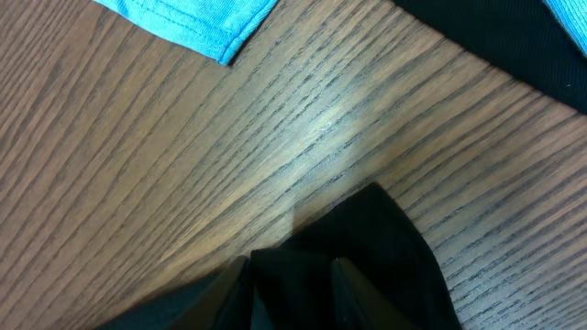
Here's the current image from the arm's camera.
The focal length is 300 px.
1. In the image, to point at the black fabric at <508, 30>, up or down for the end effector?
up
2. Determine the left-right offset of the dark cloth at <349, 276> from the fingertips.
right by 0.6 inches
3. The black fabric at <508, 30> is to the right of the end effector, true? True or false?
true
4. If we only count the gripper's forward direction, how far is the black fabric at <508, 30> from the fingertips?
1.7 inches
